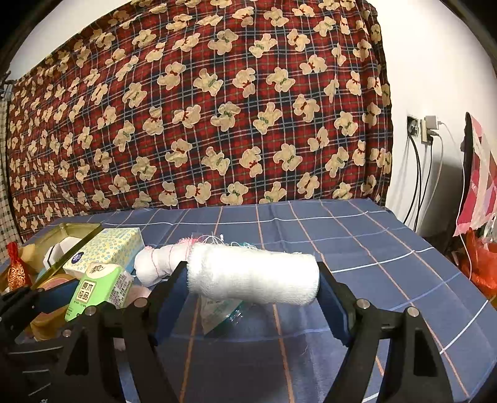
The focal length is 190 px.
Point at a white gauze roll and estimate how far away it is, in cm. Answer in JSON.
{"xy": [221, 272], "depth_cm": 9.9}
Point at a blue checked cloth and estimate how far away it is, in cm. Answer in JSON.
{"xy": [282, 354], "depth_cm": 14.0}
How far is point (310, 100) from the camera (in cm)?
41.0
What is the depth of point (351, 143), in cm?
45.7
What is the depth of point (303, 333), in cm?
16.1
